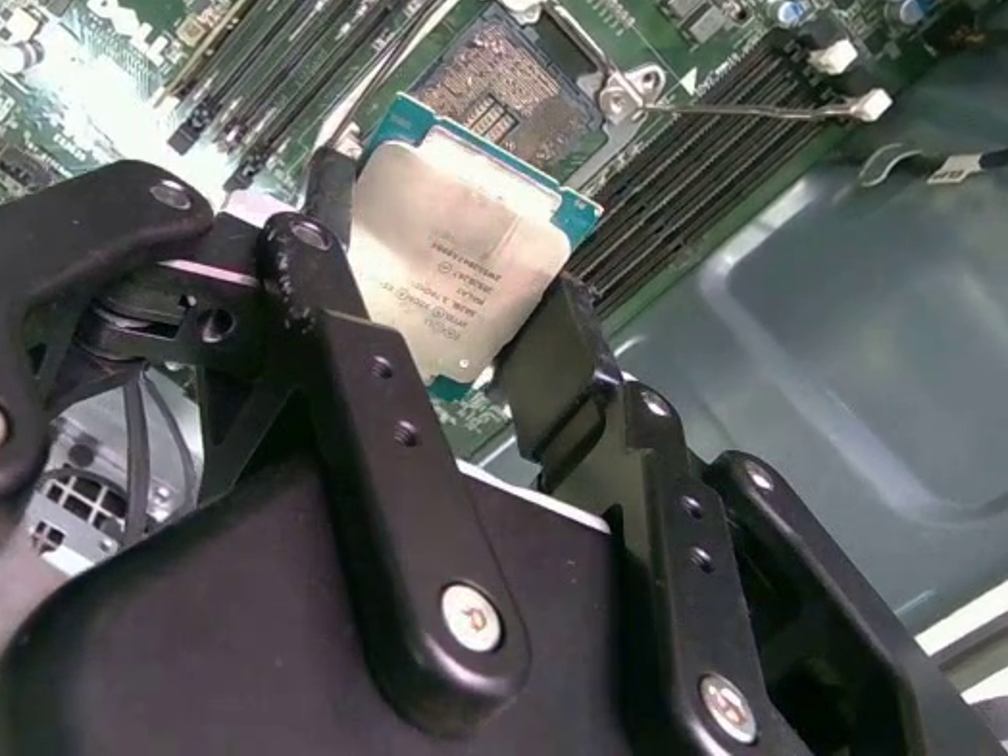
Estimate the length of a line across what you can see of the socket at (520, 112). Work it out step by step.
Real size ≈ 5.6 cm
Edges: (450, 46), (573, 162)
Size in the image = √((573 - 450)² + (162 - 46)²) = 169 px
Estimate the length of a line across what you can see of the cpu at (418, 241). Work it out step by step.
Real size ≈ 4.1 cm
Edges: (352, 202), (533, 309)
Size in the image = √((533 - 352)² + (309 - 202)²) = 210 px
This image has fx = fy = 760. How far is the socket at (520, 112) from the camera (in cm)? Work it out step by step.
Depth = focal length × real size / size in the image = 760 × 5.6 / 169 = 25.2 cm
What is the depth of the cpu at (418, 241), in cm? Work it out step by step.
Depth = focal length × real size / size in the image = 760 × 4.1 / 210 = 14.8 cm
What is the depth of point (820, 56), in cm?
22.7
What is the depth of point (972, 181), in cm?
21.0
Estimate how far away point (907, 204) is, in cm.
22.2
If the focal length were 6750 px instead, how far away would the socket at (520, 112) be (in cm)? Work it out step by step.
Depth = focal length × real size / size in the image = 6750 × 5.6 / 169 = 223.7 cm
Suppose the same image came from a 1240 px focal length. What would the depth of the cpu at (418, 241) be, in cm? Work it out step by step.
Depth = focal length × real size / size in the image = 1240 × 4.1 / 210 = 24.2 cm
